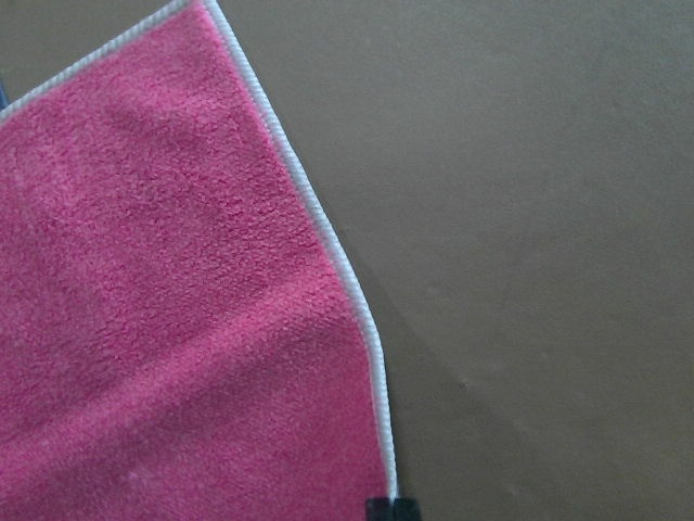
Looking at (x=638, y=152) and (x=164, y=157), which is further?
(x=164, y=157)

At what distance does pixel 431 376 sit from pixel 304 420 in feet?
0.171

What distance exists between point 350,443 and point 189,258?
0.099m

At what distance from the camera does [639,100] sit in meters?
0.179

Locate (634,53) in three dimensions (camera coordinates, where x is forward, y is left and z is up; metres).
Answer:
(0.180, -0.103, 0.074)

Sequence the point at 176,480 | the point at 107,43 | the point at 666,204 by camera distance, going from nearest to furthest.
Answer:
1. the point at 666,204
2. the point at 176,480
3. the point at 107,43

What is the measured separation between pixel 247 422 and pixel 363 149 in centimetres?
11.8

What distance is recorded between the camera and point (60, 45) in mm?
230

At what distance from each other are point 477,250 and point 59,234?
179 mm

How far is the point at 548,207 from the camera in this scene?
0.183 m

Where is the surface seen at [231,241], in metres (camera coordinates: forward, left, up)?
(0.205, 0.048, 0.007)

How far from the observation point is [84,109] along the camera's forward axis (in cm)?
22.4

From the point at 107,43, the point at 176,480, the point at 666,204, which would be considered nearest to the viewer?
the point at 666,204

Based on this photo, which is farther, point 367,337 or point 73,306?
point 73,306

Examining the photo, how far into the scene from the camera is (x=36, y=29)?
0.234 meters

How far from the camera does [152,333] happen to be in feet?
0.690

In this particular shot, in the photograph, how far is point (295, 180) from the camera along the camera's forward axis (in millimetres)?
201

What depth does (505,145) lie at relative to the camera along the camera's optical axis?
7.38 inches

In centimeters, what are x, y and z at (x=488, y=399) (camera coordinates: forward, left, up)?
(18.3, -5.1, -5.2)

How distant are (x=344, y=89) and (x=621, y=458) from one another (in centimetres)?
17.0

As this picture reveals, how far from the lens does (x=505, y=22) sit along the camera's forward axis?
0.190 meters

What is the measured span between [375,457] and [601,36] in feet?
0.579

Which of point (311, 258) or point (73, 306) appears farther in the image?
point (73, 306)
